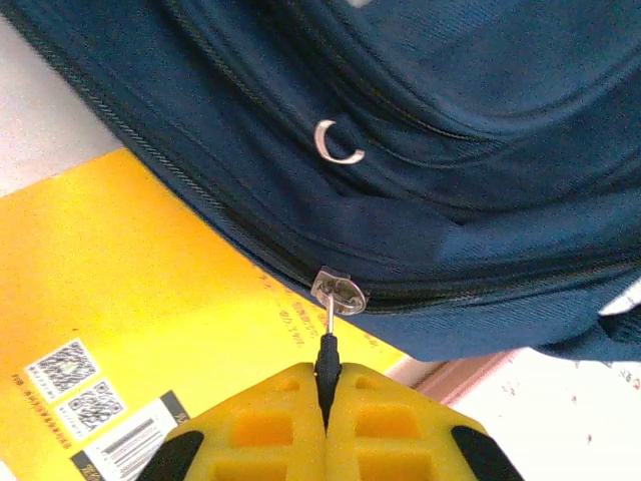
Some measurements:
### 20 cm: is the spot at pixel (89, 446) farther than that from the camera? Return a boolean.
False

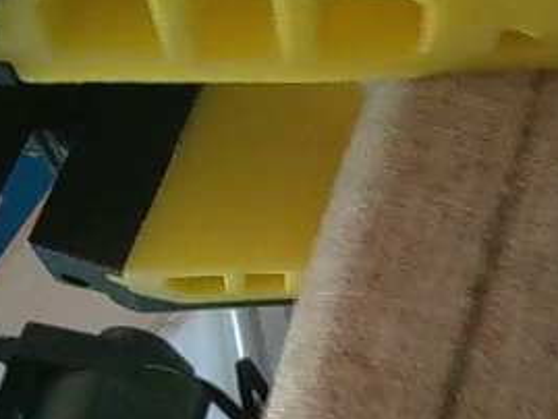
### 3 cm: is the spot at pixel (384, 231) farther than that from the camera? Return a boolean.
True

